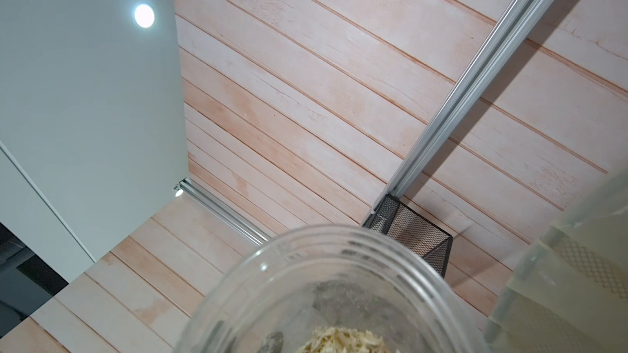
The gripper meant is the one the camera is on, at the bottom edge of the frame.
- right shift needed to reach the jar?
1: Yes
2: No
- 2
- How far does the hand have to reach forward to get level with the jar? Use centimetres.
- 1.0 cm
